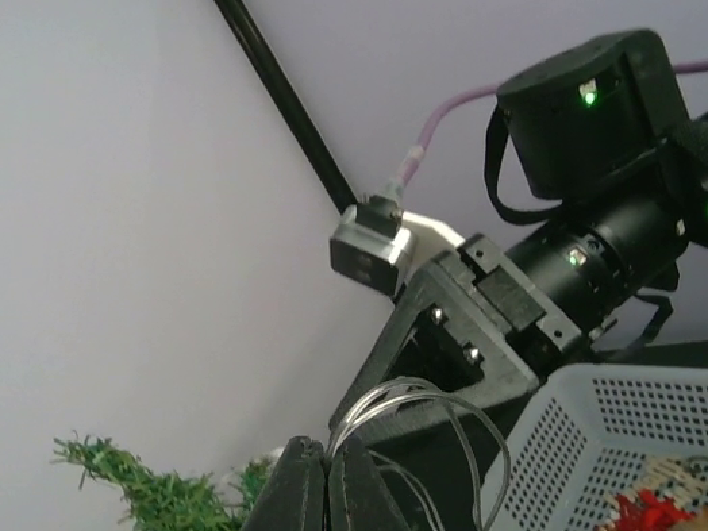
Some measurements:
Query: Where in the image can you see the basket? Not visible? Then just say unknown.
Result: (x=596, y=428)
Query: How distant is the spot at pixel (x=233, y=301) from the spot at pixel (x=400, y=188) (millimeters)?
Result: About 536 millimetres, straight-line.
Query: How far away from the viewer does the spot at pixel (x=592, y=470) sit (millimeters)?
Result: I'd estimate 674 millimetres.
